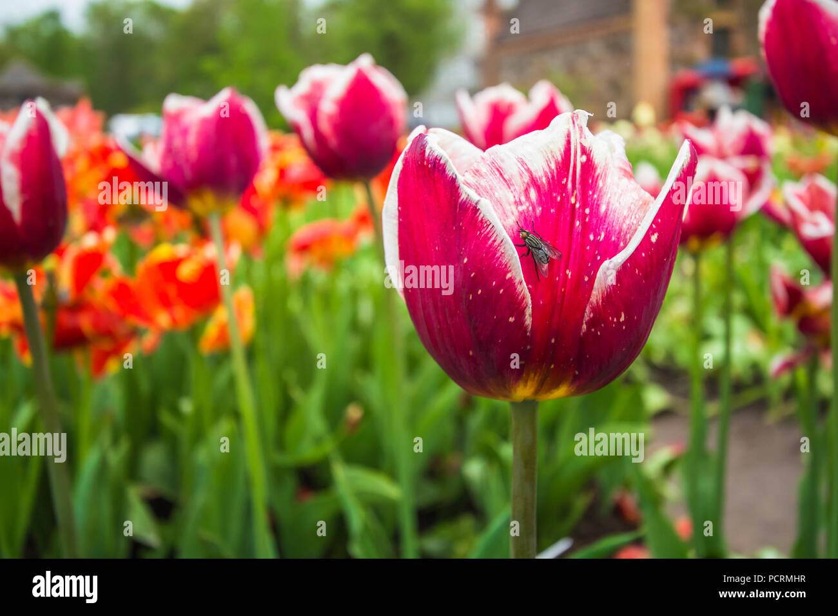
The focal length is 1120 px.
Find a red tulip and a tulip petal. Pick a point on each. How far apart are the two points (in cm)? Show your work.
Red tulip: at (505, 281), depth ≈ 21.2 cm
Tulip petal: at (586, 241), depth ≈ 21.2 cm
Difference across the image ≈ 1.7 cm
Depth difference = 21.2 - 21.2 = 0.0 cm
Distance = sqrt(difference across the image^2 + depth difference^2) = sqrt(1.7^2 + 0.0^2) = 1.7 cm
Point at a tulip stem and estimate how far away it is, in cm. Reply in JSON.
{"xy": [397, 404], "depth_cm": 46.1}
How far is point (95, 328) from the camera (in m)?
0.449
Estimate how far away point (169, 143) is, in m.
0.402
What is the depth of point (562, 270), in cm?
21.3
